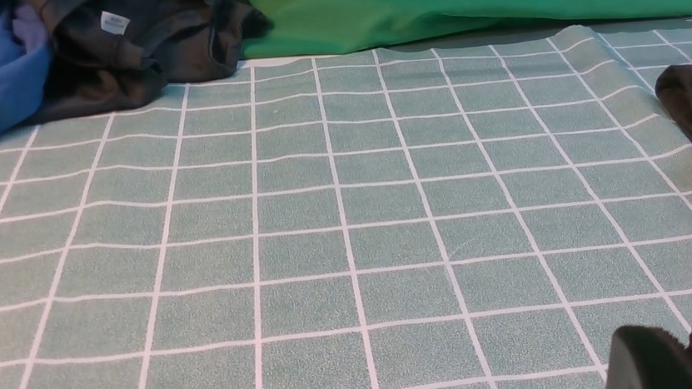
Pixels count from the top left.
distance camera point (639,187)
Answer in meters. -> 0.410
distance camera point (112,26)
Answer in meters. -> 0.524
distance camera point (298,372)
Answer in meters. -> 0.312
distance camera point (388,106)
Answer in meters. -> 0.504
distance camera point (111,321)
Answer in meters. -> 0.344
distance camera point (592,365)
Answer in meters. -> 0.306
